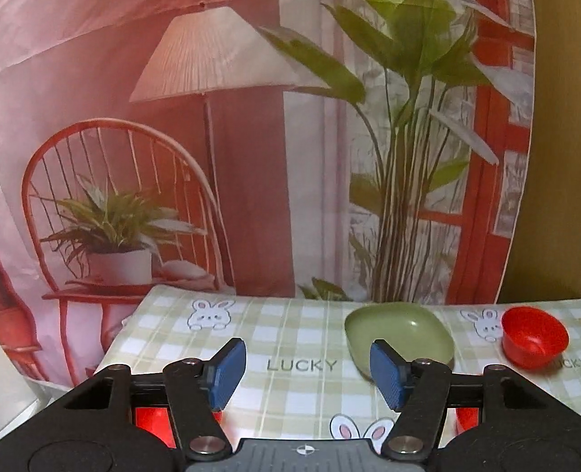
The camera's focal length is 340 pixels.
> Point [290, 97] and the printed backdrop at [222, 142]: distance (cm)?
11.1
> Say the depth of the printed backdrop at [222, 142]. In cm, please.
45.6
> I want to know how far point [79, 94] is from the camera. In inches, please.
16.5
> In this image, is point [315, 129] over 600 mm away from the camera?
no
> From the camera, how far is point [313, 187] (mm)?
493
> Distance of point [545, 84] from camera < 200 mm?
no
